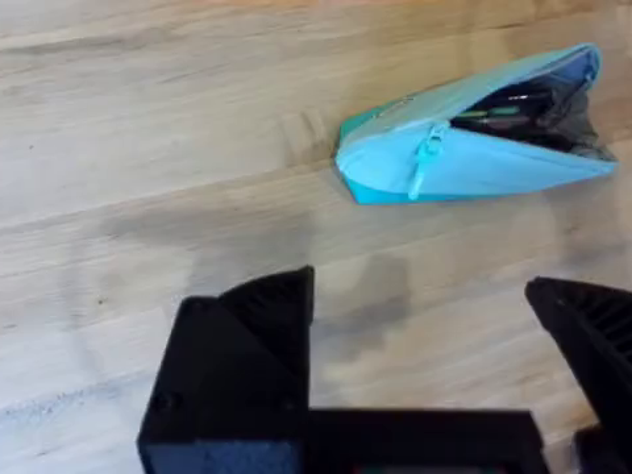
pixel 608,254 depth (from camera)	49 cm
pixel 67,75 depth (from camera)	39 cm
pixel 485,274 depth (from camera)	46 cm
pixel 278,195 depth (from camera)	42 cm
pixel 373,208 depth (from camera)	44 cm
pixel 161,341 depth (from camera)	40 cm
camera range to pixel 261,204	42 cm
